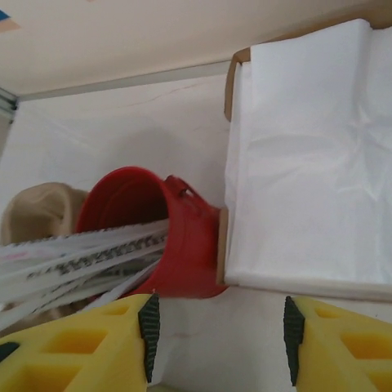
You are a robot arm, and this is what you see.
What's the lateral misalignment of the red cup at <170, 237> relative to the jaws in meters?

0.03 left

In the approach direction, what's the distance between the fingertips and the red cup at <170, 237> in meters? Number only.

0.10

